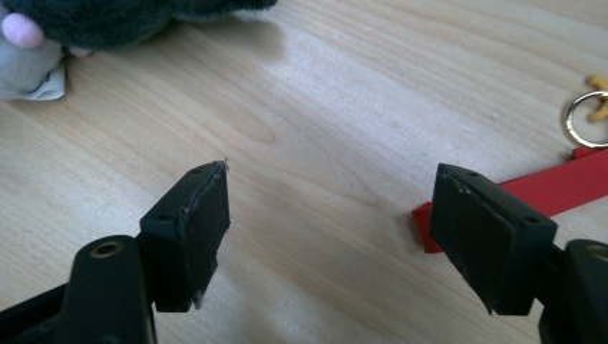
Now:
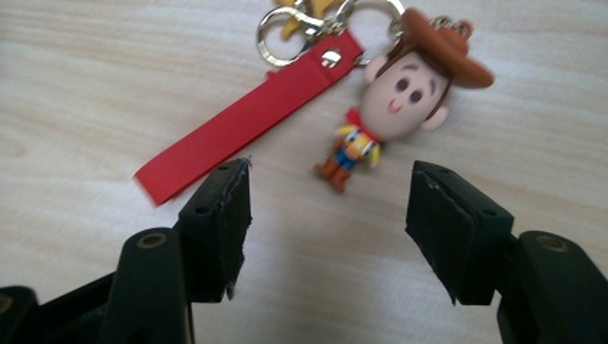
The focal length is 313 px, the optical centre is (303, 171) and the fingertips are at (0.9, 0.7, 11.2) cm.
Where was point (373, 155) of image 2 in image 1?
out of view
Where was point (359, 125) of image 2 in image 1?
out of view
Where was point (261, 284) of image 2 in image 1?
out of view
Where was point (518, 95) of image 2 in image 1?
out of view
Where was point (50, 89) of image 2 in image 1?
[328, 88]
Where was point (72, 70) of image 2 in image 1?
[358, 78]
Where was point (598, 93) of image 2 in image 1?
out of view
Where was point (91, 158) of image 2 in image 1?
[348, 173]
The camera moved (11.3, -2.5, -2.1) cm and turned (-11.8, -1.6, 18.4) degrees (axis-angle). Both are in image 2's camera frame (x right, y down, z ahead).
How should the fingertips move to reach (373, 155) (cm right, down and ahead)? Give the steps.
In image 1: out of view, so can't triangulate
Estimated depth ~ 12.5 cm
Right of the camera = (x - centre x) * depth / focal length = (373 - 303) * 12.5 / 313 = 2.8 cm
Down from the camera = (y - centre y) * depth / focal length = (155 - 171) * 12.5 / 313 = -0.6 cm
Offset = (right, down, depth) - fingertips = (2.8, -0.6, 12.5) - (0.9, 0.7, 11.2) = (1.9, -1.3, 1.3) cm
Would closing now pinch that exact spot? no
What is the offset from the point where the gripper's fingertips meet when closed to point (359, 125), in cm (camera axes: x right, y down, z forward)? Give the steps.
In image 1: out of view, so can't triangulate
Estimated depth ~ 12.4 cm
Right of the camera = (x - centre x) * depth / focal length = (359 - 303) * 12.4 / 313 = 2.2 cm
Down from the camera = (y - centre y) * depth / focal length = (125 - 171) * 12.4 / 313 = -1.8 cm
Offset = (right, down, depth) - fingertips = (2.2, -1.8, 12.4) - (0.9, 0.7, 11.2) = (1.3, -2.5, 1.2) cm
Would closing now pinch that exact spot? no
